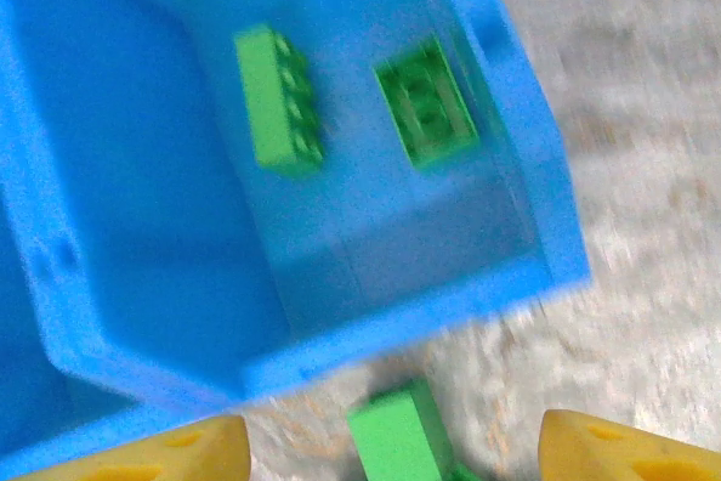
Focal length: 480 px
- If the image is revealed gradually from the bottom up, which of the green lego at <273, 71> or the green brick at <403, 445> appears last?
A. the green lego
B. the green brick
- A
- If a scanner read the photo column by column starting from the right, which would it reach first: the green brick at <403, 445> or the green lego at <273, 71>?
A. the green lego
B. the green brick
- B
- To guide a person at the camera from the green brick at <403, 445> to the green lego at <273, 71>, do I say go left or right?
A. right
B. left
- B
